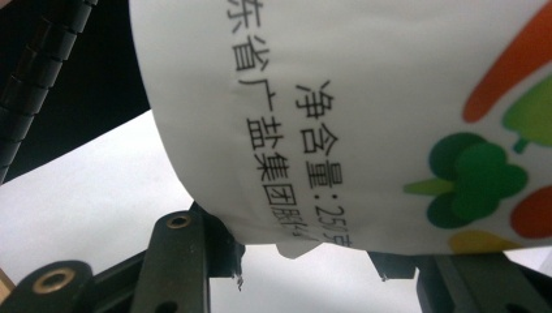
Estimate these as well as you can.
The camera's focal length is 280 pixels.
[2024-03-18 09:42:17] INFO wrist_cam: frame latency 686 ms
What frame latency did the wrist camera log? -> 686 ms
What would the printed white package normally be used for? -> It is normally used to hold and sell a product, probably a food item such as salt.
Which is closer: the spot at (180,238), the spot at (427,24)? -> spot at (427,24)
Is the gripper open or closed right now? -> The gripper looks open, with its two black fingers apart on either side.
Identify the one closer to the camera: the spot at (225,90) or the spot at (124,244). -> spot at (225,90)
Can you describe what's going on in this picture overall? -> A white package with dark Chinese lettering and colorful vegetable-like drawings fills much of the view, very close to the camera. Black gripper parts are visible along the bottom edge, and a dark segmented tube or cable runs down the upper left. The background is mostly a plain pale surface with a black area at the top left.
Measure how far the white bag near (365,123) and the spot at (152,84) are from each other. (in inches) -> 1.7
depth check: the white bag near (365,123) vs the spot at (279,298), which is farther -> spot at (279,298)
